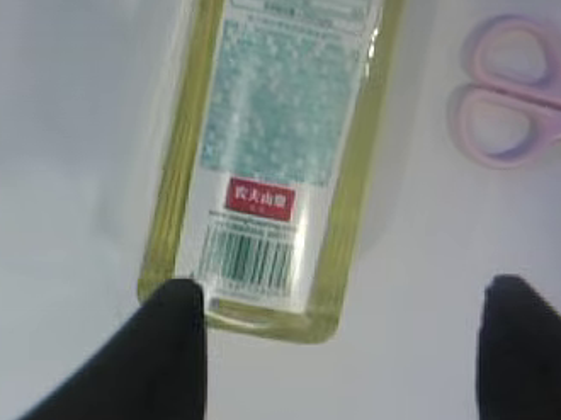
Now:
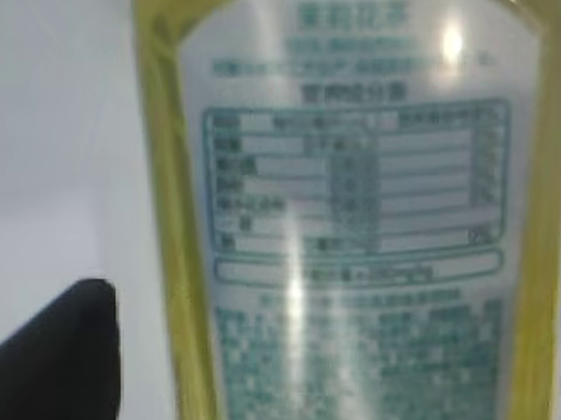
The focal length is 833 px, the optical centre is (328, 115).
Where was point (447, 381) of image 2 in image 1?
[326, 86]
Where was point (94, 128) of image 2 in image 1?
[147, 4]
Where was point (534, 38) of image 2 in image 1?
out of view
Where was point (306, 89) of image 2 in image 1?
out of view
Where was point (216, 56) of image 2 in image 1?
out of view
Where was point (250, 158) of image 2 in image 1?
out of view
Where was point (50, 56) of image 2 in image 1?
out of view
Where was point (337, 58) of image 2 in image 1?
out of view
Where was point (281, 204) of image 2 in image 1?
out of view
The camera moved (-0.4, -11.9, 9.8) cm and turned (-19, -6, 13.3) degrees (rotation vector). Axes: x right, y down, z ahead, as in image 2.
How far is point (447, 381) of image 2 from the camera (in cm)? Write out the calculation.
Same point in image 1: (326, 86)
Lens distortion: small
Corrected for the turn = (326, 86) rotated by (19, 6, -13.3) degrees = (375, -212)
Shift in y = -212 - 381 = -593 px
Pixels from centre = -212 - 115 = -327 px
Depth = (focal length * move down - pixels from centre * move ahead) / shift = (833 * (-11.9) - (-327) * 9.8) / (-593) = (-9912.7 - (-3204.6)) / (-593) = -6708.1 / (-593) = 11.3 cm
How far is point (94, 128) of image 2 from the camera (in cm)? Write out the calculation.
Same point in image 1: (147, 4)
Lens distortion: small
Corrected for the turn = (147, 4) rotated by (19, 6, -13.3) degrees = (168, -254)
Shift in y = -254 - 128 = -382 px
Pixels from centre = -254 - 115 = -369 px
Depth = (focal length * move down - pixels from centre * move ahead) / shift = (833 * (-11.9) - (-369) * 9.8) / (-382) = (-9912.7 - (-3616.2)) / (-382) = -6296.5 / (-382) = 16.5 cm
